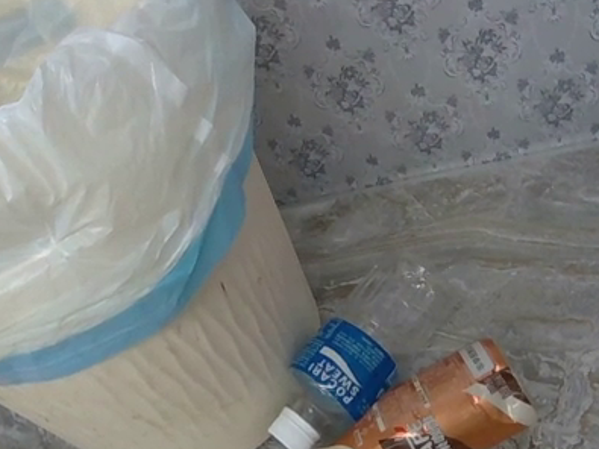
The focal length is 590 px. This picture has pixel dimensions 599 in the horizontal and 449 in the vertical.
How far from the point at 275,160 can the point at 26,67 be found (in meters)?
0.239

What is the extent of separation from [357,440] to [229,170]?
0.187 metres

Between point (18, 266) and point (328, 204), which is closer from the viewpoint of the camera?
point (18, 266)

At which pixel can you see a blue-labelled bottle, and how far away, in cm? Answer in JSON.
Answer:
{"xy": [344, 363], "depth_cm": 38.0}

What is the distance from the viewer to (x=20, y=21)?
0.418 metres

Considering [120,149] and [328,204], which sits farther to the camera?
[328,204]

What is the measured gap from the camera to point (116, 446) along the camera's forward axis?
1.236 feet

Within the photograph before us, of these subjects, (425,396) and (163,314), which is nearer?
(163,314)

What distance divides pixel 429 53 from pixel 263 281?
0.849ft

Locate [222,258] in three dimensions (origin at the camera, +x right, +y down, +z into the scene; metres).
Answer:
(-0.041, 0.019, 0.318)

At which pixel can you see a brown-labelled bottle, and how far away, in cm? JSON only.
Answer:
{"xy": [420, 428], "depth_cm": 34.1}

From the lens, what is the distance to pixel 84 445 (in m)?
0.383

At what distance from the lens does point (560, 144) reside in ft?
1.779

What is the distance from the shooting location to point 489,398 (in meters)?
0.335

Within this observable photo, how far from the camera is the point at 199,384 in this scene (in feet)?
1.147

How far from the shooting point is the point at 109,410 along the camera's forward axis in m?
0.337

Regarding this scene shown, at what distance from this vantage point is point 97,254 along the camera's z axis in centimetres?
24.8

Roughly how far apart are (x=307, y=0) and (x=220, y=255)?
26.6cm

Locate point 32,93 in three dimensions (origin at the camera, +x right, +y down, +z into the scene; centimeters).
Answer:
(-9.6, -4.7, 21.4)
